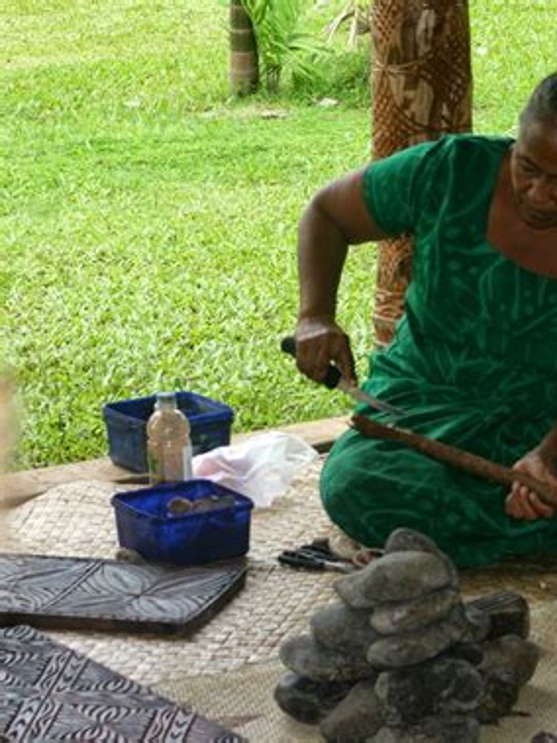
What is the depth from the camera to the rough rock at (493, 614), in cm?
442.9
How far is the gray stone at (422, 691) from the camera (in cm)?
406.8
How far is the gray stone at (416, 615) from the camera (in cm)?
411.6
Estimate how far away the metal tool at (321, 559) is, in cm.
538.7
